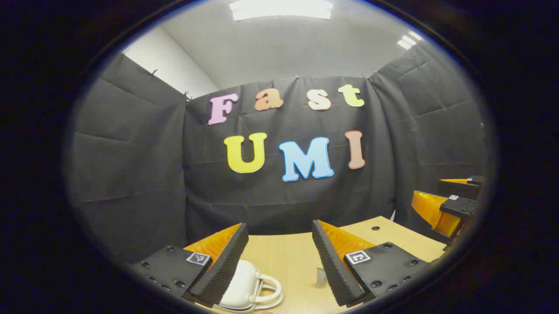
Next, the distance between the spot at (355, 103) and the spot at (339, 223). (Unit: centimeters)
Approximately 71.1 centimeters.
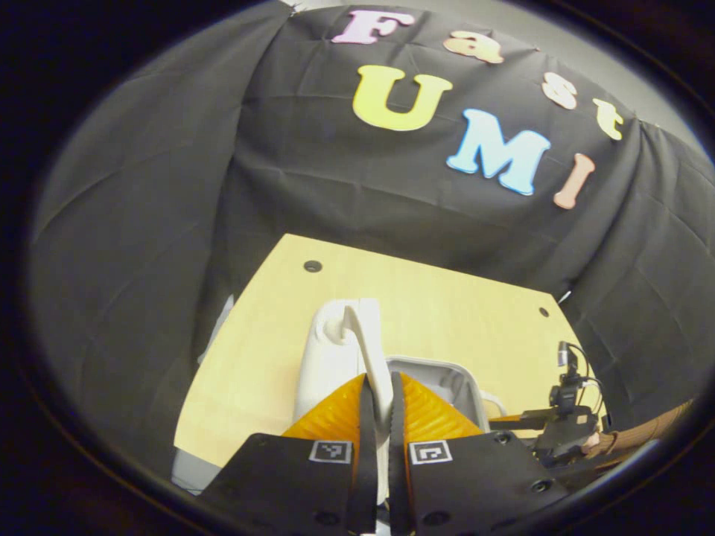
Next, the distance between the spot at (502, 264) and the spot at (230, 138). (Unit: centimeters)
Approximately 152.1 centimeters.
